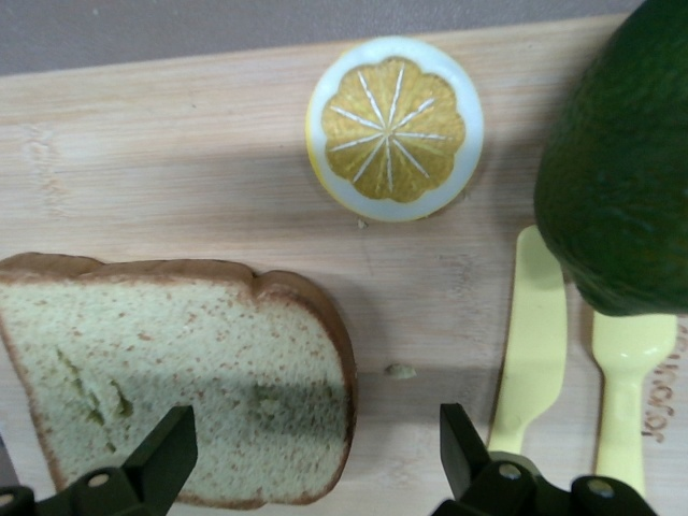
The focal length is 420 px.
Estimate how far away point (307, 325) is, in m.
0.152
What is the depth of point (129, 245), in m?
0.167
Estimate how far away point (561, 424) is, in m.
0.165
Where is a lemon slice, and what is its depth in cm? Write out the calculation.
Pixel: (395, 115)
Opposite edges: (395, 37), (395, 220)
Span in pixels = 220 − 37 = 183 px
Physical span ≈ 5.8 cm
Depth = focal length × physical span ÷ span in pixels = 420 × 5.8 ÷ 183 = 13.3 cm
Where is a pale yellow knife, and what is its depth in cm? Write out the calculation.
Pixel: (535, 344)
Opposite edges: (508, 338), (566, 346)
Span in pixels = √((566 − 508)² + (346 − 338)²) = 59 px
Physical span ≈ 2.1 cm
Depth = focal length × physical span ÷ span in pixels = 420 × 2.1 ÷ 59 = 14.9 cm
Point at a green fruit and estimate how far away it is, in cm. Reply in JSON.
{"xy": [613, 176], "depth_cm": 8.7}
